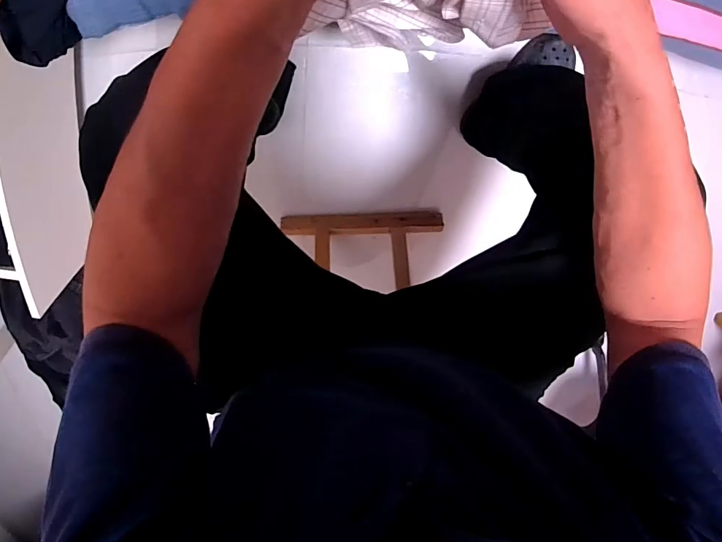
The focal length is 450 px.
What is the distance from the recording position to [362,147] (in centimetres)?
79.7

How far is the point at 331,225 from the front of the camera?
0.84 metres

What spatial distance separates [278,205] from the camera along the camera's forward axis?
84.6 cm

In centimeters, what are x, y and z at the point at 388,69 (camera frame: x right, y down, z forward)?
(4.5, -34.7, 72.0)

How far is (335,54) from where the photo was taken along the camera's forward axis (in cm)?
70.0

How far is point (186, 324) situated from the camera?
0.894 feet

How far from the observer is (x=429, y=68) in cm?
71.9

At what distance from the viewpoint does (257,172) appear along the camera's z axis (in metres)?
0.81

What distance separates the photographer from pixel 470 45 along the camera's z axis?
0.69m

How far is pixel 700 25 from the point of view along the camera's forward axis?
360 mm

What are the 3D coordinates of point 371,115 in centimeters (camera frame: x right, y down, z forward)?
(1.6, -27.5, 76.5)
